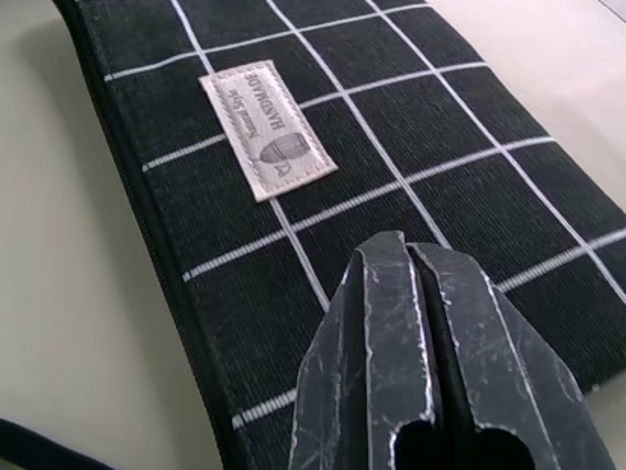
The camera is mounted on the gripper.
Say which is nearer to the lens: the point at (150, 455) or the point at (420, 361). Tell me briefly.
The nearer one is the point at (420, 361).
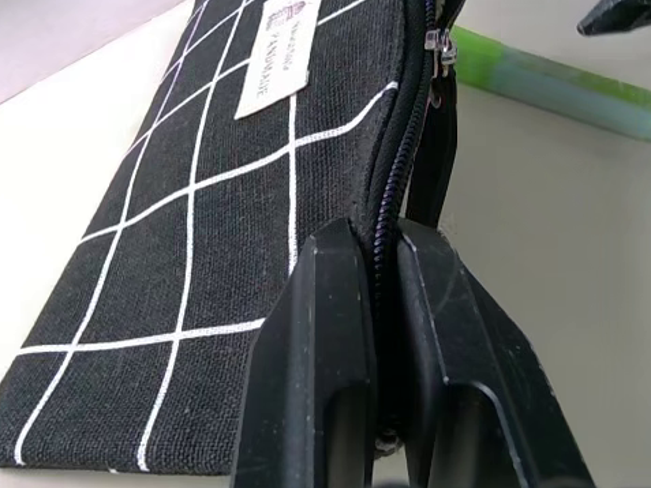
Say which is nearer to the lens: the point at (227, 209) or the point at (642, 78). Tell me briefly.
The nearer one is the point at (227, 209).
